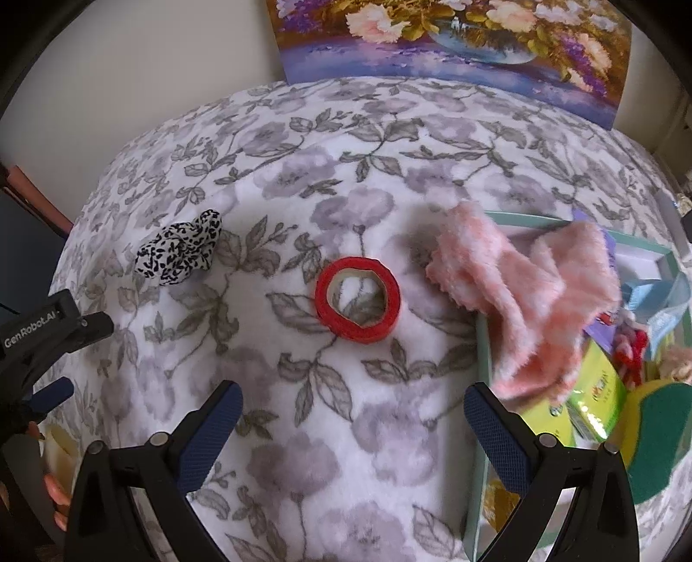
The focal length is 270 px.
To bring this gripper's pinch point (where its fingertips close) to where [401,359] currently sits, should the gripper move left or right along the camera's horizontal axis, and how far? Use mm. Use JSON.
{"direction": "right", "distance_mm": 31}

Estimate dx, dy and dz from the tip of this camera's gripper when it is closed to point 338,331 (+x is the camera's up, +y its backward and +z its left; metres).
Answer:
(0.020, -0.036, 0.008)

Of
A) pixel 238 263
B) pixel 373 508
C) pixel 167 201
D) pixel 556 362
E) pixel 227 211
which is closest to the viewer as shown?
pixel 556 362

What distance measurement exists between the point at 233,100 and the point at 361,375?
1.607 ft

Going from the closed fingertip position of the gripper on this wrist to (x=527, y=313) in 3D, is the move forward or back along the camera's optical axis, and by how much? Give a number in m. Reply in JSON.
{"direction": "back", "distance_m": 0.019}

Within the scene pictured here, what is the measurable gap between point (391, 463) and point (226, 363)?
5.31 inches

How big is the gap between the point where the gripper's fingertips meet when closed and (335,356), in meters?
0.044

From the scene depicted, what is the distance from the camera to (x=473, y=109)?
24.3cm

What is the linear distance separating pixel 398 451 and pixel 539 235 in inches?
7.44

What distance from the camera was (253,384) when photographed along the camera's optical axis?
0.172 metres

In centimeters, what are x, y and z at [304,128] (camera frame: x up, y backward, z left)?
(20.7, -26.0, 5.4)

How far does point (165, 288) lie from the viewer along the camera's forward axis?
21.1 cm

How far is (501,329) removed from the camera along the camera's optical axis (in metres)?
0.128

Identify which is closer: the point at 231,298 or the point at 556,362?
the point at 556,362

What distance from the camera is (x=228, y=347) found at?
184 mm

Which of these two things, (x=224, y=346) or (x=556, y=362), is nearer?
(x=556, y=362)

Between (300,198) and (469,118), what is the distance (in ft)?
0.742

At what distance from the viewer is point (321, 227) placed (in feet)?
0.676

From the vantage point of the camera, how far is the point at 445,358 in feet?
0.529

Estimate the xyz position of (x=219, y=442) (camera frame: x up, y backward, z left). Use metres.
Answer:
(-0.052, -0.081, 0.049)

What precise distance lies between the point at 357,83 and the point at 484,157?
230mm

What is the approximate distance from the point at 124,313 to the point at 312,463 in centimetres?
24.8

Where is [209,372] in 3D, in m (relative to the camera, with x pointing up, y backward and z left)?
(-0.052, -0.179, 0.108)

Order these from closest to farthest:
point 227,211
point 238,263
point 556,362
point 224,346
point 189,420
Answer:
point 189,420
point 556,362
point 224,346
point 238,263
point 227,211

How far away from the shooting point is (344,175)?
8.76 inches

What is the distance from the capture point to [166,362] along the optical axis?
0.186 meters
